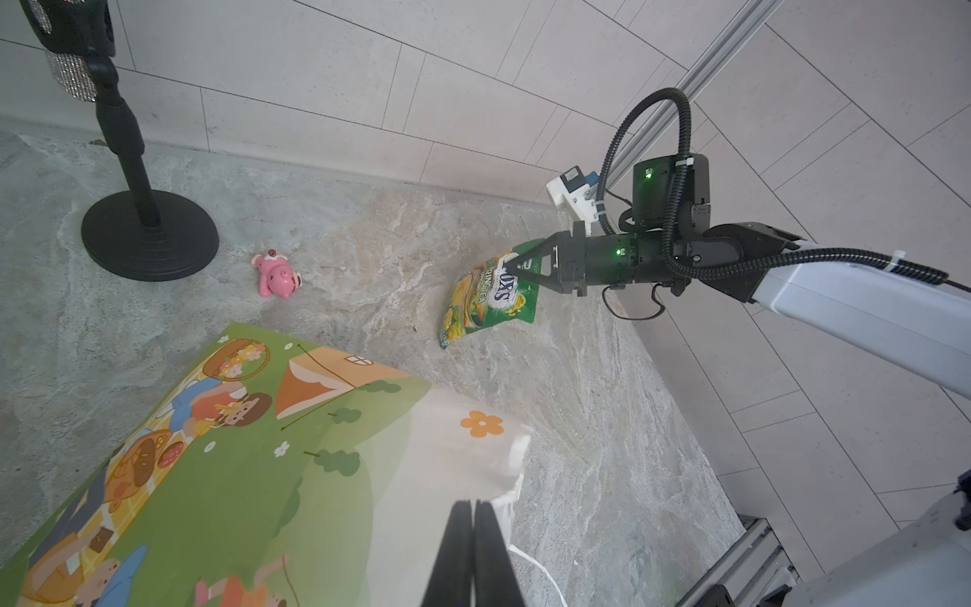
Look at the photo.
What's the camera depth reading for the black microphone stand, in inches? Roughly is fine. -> 14 inches.
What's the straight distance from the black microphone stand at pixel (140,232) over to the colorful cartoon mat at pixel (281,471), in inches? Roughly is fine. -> 14 inches.
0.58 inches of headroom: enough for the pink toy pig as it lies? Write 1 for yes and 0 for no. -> 0
